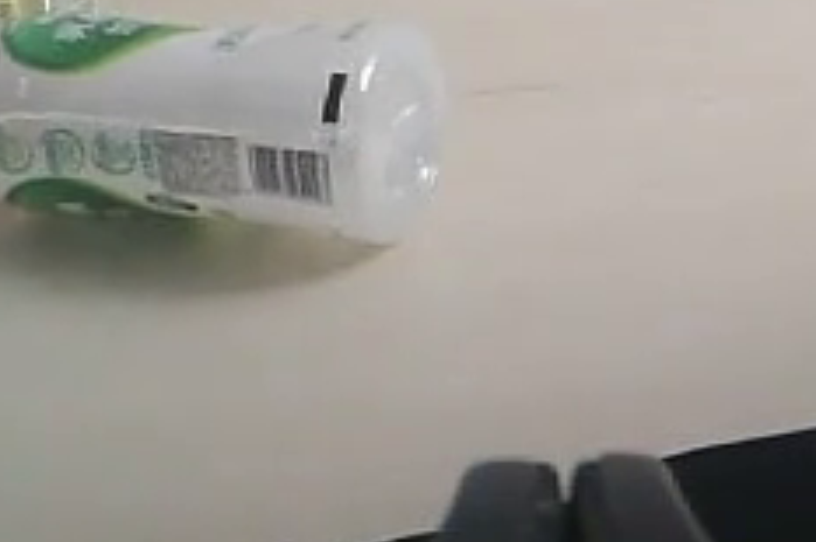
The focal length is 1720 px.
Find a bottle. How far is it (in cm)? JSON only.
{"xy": [295, 124], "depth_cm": 44.0}
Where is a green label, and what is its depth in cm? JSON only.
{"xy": [71, 43], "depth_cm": 48.5}
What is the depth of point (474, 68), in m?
0.604
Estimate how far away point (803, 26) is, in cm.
59.6
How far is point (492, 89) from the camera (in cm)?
58.7
